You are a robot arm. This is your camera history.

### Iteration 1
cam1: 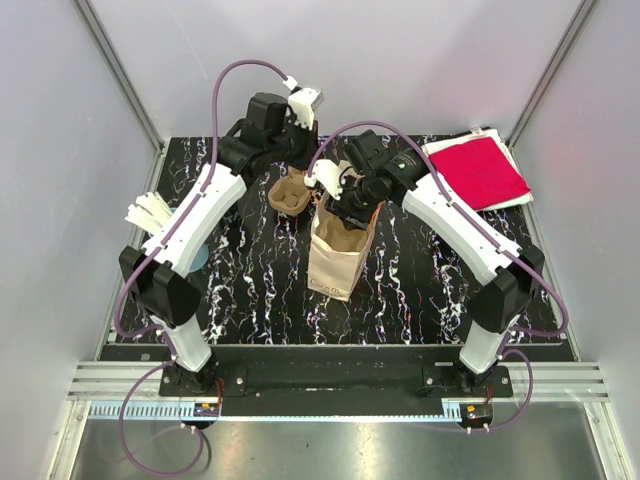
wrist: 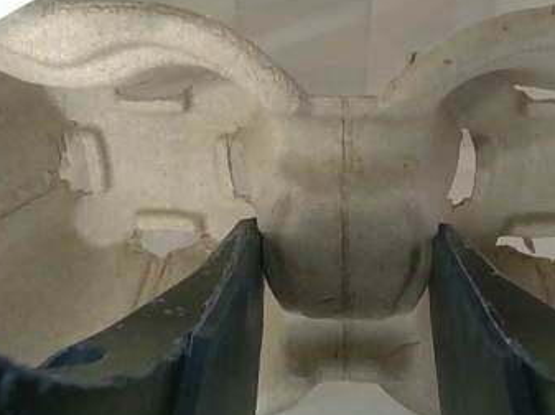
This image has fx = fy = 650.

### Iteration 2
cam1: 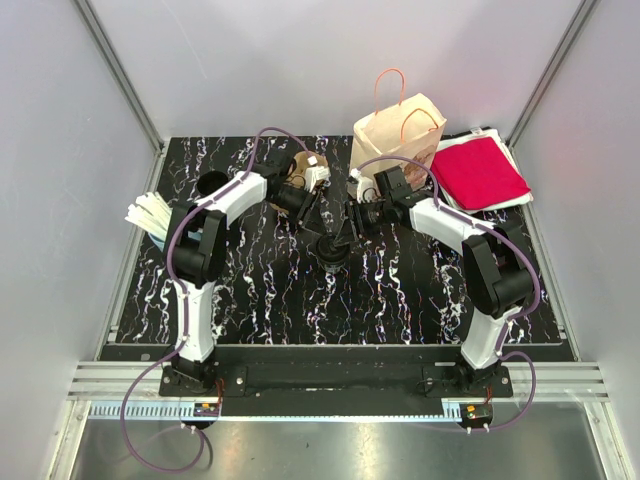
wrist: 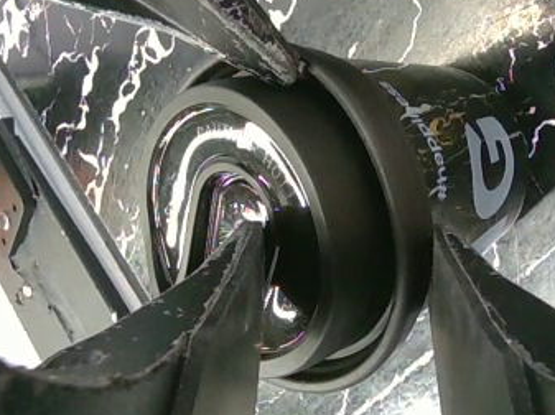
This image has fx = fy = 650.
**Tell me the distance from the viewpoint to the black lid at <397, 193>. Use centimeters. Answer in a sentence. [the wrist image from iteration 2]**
The black lid at <397, 193> sits 12.9cm from the camera.

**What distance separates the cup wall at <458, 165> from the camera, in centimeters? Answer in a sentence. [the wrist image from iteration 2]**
The z-distance from the camera to the cup wall at <458, 165> is 15.3cm.

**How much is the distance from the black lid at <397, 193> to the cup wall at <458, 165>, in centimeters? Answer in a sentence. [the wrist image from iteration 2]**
The distance separating the black lid at <397, 193> and the cup wall at <458, 165> is roughly 3.2cm.

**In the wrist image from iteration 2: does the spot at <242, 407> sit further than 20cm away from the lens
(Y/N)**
N

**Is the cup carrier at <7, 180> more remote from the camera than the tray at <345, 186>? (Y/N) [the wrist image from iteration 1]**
Y

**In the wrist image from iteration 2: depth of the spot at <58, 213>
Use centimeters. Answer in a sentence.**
The distance between the camera and the spot at <58, 213> comes out to 45.6cm.

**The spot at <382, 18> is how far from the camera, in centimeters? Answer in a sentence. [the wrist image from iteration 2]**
The depth at the spot at <382, 18> is 23.4cm.

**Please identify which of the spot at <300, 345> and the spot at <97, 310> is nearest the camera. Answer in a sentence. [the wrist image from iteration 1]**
Looking at the spot at <300, 345> and the spot at <97, 310>, what sits nearer the lens is the spot at <300, 345>.

